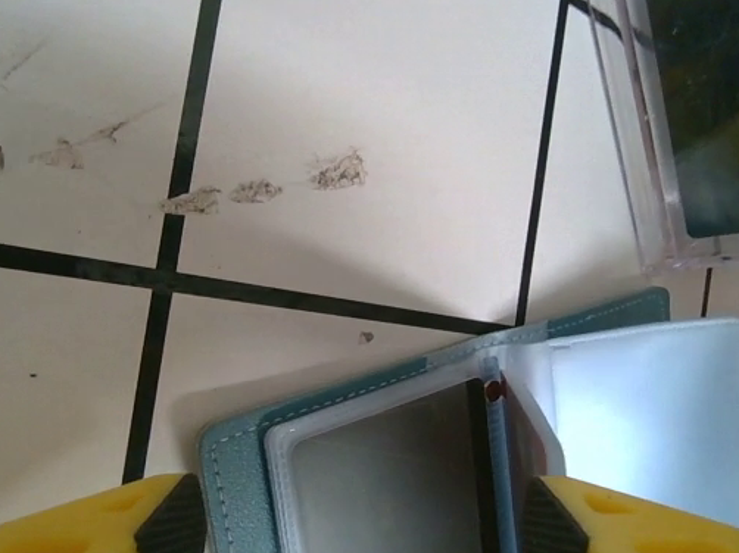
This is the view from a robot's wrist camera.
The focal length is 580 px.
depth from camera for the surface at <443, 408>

14.2 cm

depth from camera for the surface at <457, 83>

15.0 cm

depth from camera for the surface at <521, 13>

16.3 cm

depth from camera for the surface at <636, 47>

19.2 cm

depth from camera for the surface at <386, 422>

13.3 cm

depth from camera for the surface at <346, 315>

13.4 cm

